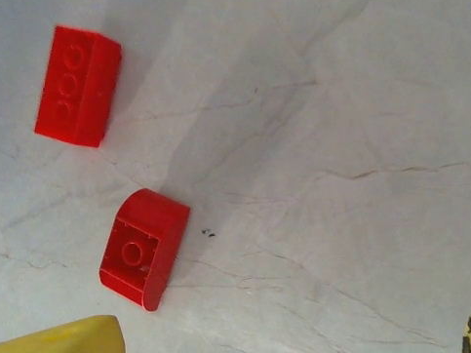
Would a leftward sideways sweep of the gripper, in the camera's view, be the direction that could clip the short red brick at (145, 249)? yes
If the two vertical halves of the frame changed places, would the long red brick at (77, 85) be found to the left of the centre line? no
